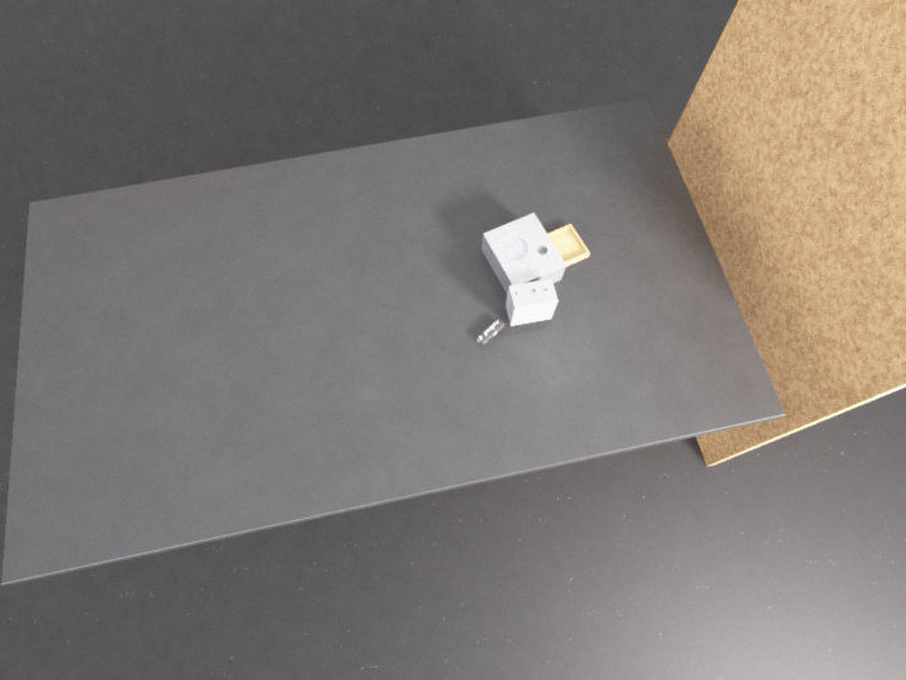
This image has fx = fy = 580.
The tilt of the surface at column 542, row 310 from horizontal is 90°.
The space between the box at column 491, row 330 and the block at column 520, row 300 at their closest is 0.013m.
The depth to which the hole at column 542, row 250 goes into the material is 0.015m.
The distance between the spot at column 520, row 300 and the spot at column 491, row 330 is 0.085m.
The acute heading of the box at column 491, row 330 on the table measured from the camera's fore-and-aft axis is 47°.
